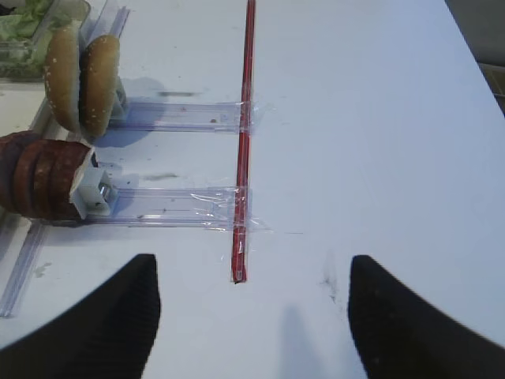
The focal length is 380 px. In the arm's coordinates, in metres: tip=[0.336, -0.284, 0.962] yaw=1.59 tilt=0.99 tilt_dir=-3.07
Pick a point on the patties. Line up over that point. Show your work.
Patties: pixel (44, 178)
Going straight down, the gripper lands at: (271, 373)
Offset right in the picture ≈ -0.161 m
Offset up in the picture ≈ 0.121 m
Picture right, in the arm's axes = (cos(yaw), sin(yaw)) = (cos(1.59), sin(1.59)) = (-0.019, 1.000)
Picture up, in the arm's axes = (-sin(yaw), cos(yaw)) = (-1.000, -0.019)
Move = offset right × picture right + offset up × picture up = -0.161 × (-0.019, 1.000) + 0.121 × (-1.000, -0.019) = (-0.118, -0.163) m
New position = tip + move = (0.336, -0.284) + (-0.118, -0.163) = (0.218, -0.447) m
Distance to move = √((-0.118)² + (-0.163)²) = 0.201 m
Lined up to begin with (within 0.02 m)? 0.201 ≥ 0.02, so no
